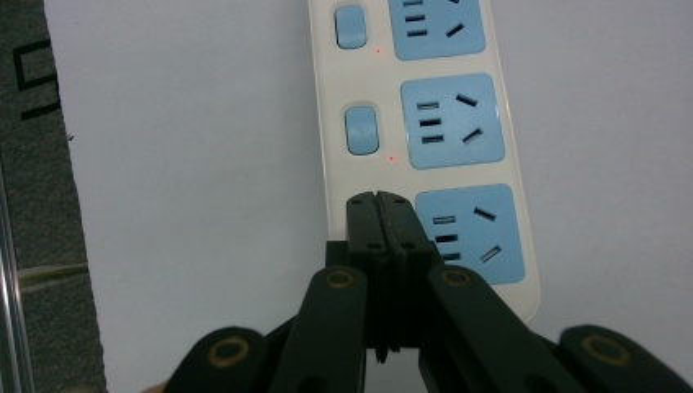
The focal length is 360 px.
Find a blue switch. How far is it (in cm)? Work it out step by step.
Position in the image: (350, 20)
Edge pixels: (335, 27), (365, 27)
Apparent span = 365 - 335 = 30 px
True span ≈ 1.1 cm
Depth = focal length · true span / apparent span = 360 · 1.1 / 30 = 13.2 cm
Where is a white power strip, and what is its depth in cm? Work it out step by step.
Position in the image: (417, 136)
Edge pixels: (324, 167), (515, 151)
Apparent span = √((515 - 324)² + (167 - 151)²) = 192 px
True span ≈ 6.9 cm
Depth = focal length · true span / apparent span = 360 · 6.9 / 192 = 12.9 cm
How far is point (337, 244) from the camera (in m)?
0.089
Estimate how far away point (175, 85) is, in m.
0.168
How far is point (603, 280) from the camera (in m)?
0.147
